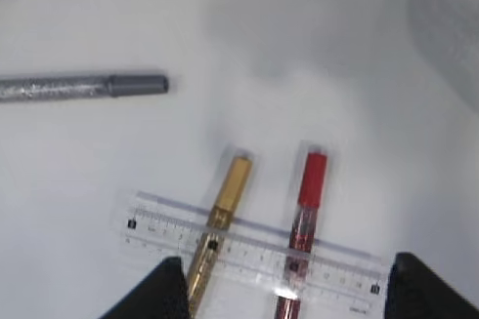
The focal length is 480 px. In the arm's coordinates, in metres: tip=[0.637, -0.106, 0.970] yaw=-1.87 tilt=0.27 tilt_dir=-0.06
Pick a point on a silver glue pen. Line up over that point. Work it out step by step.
Silver glue pen: pixel (67, 87)
Spot straight below the gripper: (298, 162)
Gap right in the image: about -0.139 m
Gap up in the image: about 0.046 m
Image right, in the arm's axes = (cos(yaw), sin(yaw)) = (cos(-1.87), sin(-1.87)) = (-0.295, -0.956)
Image up, in the arm's axes = (-sin(yaw), cos(yaw)) = (0.956, -0.295)
Move = gap right * image right + gap up * image up = -0.139 * (-0.295, -0.956) + 0.046 * (0.956, -0.295) = (0.085, 0.119) m
Target = tip + move = (0.637, -0.106) + (0.085, 0.119) = (0.722, 0.013) m
Distance to move = sqrt(0.085^2 + 0.119^2) = 0.146 m
Lined up before moving (within 0.02 m)? 0.146 >= 0.02, so no
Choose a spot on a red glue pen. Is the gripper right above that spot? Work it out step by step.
Red glue pen: pixel (311, 181)
Spot straight below the gripper: (298, 162)
Gap right in the image: about 0.008 m
Gap up in the image: about -0.009 m
Image right, in the arm's axes = (cos(yaw), sin(yaw)) = (cos(-1.87), sin(-1.87)) = (-0.295, -0.956)
Image up, in the arm's axes = (-sin(yaw), cos(yaw)) = (0.956, -0.295)
Move = gap right * image right + gap up * image up = 0.008 * (-0.295, -0.956) + (-0.009) * (0.956, -0.295) = (-0.011, -0.005) m
Target = tip + move = (0.637, -0.106) + (-0.011, -0.005) = (0.626, -0.111) m
Distance to move = sqrt((-0.011)^2 + (-0.005)^2) = 0.012 m
Lined up (within 0.02 m)? 0.012 < 0.02, so yes
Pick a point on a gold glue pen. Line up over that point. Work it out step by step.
Gold glue pen: pixel (216, 225)
Spot straight below the gripper: (298, 162)
Gap right in the image: about -0.049 m
Gap up in the image: about -0.037 m
Image right, in the arm's axes = (cos(yaw), sin(yaw)) = (cos(-1.87), sin(-1.87)) = (-0.295, -0.956)
Image up, in the arm's axes = (-sin(yaw), cos(yaw)) = (0.956, -0.295)
Move = gap right * image right + gap up * image up = -0.049 * (-0.295, -0.956) + (-0.037) * (0.956, -0.295) = (-0.021, 0.058) m
Target = tip + move = (0.637, -0.106) + (-0.021, 0.058) = (0.616, -0.048) m
Distance to move = sqrt((-0.021)^2 + 0.058^2) = 0.062 m
Lined up before moving (within 0.02 m)? 0.062 >= 0.02, so no
